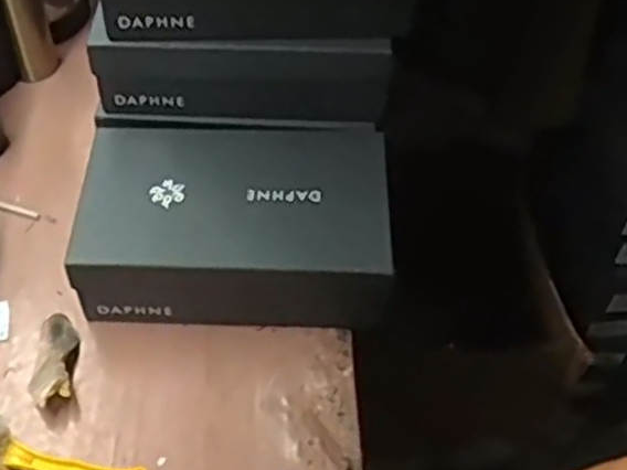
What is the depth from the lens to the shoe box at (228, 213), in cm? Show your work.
Edges: (73, 223), (390, 227)
Actual size across the view ≈ 31.6 cm
Size in the image = √((390 − 73)² + (227 − 223)²) = 317 px
Focal length ≈ 840 px
Distance = focal length × actual size ÷ size in the image = 840 × 31.6 ÷ 317 = 83.7 cm
